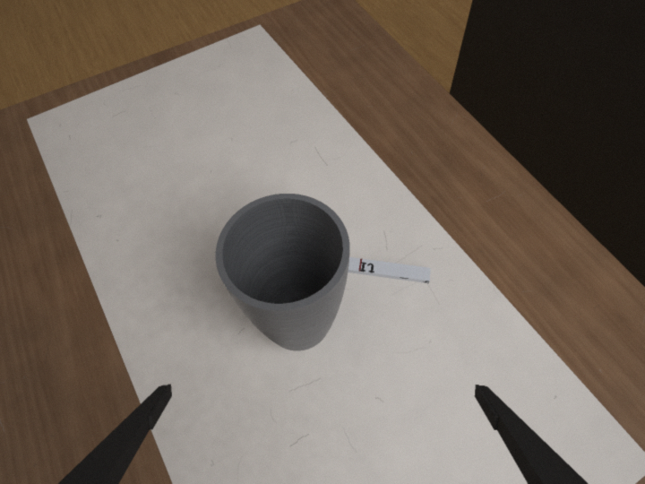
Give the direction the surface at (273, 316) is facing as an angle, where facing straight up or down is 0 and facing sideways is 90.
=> approximately 88°
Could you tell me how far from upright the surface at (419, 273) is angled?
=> approximately 90°
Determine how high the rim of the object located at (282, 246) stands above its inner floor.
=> approximately 113 mm
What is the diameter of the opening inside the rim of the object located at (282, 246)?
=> approximately 72 mm
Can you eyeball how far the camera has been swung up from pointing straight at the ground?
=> approximately 31°
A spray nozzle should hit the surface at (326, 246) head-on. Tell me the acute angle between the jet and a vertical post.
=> approximately 85°
